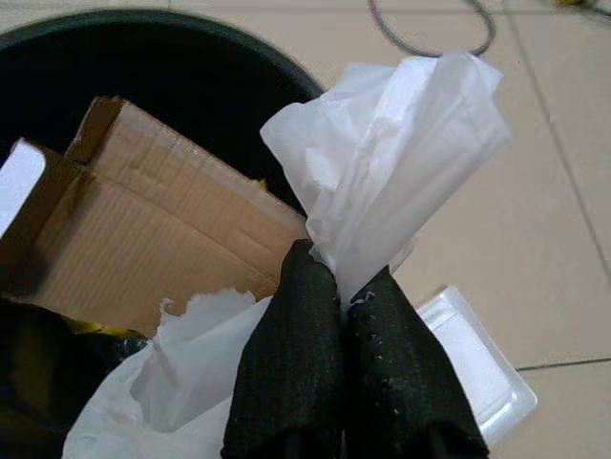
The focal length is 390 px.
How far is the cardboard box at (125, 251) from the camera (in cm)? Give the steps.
True size ≈ 14.6 cm
Edge pixels: (86, 320), (189, 142)
Apparent size = √((189 − 86)² + (320 − 142)²) = 206 px
Distance from the camera = focal length × true size / apparent size = 390 × 14.6 / 206 = 27.6 cm
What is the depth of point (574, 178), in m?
0.564
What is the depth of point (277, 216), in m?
0.272
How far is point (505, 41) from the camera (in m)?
0.634
